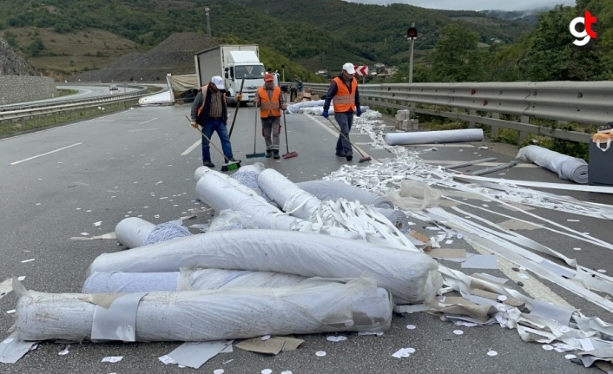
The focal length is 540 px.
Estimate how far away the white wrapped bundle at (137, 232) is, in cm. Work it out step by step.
Endpoints: (115, 227), (155, 226)
Actual span ≈ 36.8 cm
Span in pixels = √((155 − 115)² + (227 − 226)²) = 40 px
Distance = focal length × actual span ÷ span in pixels = 540 × 36.8 ÷ 40 = 496.8 cm
